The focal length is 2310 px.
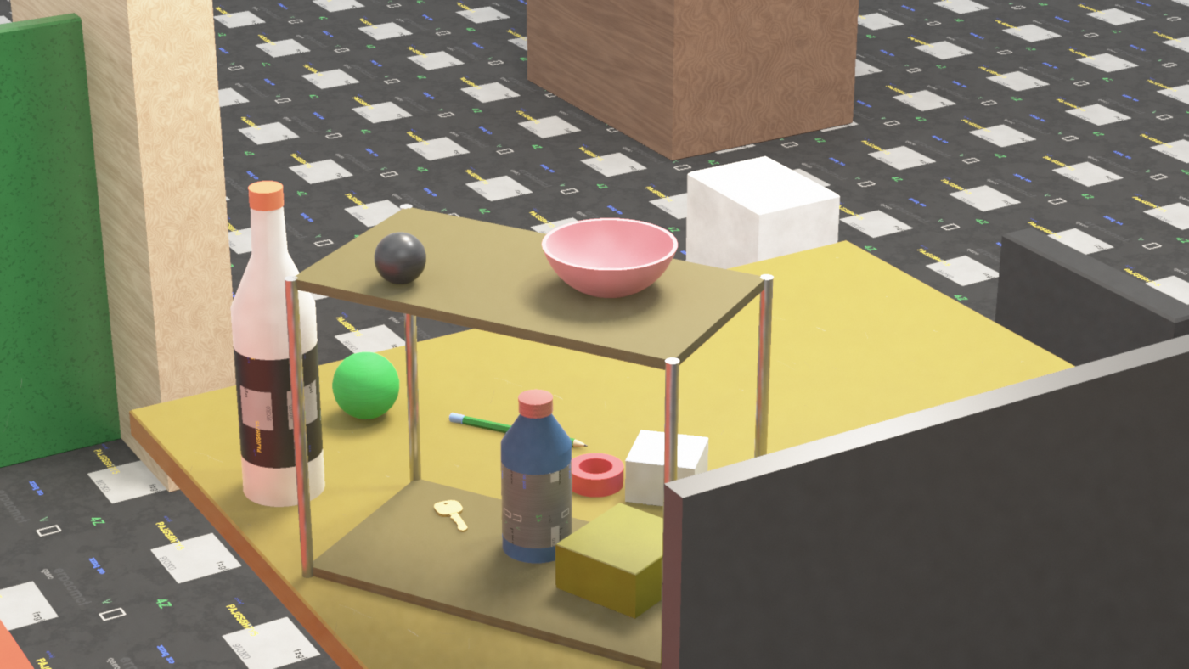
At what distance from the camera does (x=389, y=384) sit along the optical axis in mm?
2267

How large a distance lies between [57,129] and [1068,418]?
2.512m

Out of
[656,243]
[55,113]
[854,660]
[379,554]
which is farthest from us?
[55,113]

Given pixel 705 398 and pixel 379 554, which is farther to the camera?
pixel 705 398

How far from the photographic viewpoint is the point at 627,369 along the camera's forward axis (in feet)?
7.873

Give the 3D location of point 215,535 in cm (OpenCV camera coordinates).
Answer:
(-59.9, 31.7, 364.6)

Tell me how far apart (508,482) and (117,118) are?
70.03 inches

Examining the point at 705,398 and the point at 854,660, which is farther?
the point at 705,398

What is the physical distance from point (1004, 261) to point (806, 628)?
6.866 ft

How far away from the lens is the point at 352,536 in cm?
206.3

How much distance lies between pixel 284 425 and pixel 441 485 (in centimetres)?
15.9

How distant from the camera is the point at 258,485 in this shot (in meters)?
2.127

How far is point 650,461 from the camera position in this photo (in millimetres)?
2119

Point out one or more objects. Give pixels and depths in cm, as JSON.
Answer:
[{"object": "bottle", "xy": [535, 481], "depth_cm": 198.6}, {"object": "ball", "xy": [365, 385], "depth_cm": 225.5}]

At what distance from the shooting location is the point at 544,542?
2.012 m

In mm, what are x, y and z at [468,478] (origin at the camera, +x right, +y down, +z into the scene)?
(-119, 136, 2182)

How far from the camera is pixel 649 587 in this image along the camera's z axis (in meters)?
1.940

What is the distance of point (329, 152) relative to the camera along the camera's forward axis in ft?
17.195
